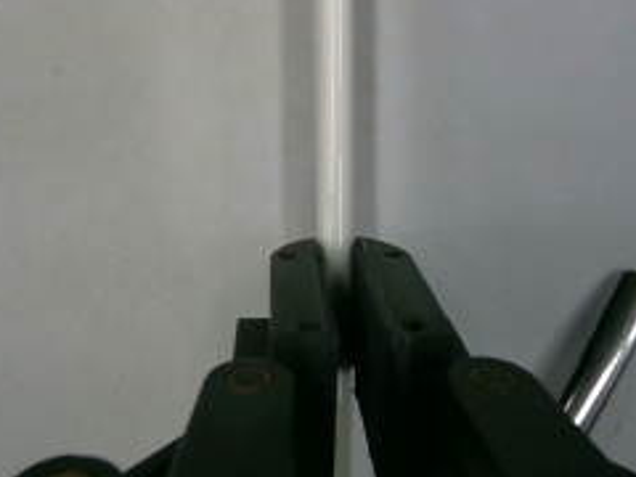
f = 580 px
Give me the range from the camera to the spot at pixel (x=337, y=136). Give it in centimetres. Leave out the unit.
11.8
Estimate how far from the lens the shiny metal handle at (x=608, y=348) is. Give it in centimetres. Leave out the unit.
11.5
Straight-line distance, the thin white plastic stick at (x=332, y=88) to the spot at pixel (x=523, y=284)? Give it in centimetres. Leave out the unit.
5.5
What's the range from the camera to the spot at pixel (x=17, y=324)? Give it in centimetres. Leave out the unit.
12.2
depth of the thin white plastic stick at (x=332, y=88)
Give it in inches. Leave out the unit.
4.6
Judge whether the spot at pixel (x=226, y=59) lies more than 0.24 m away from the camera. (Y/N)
N
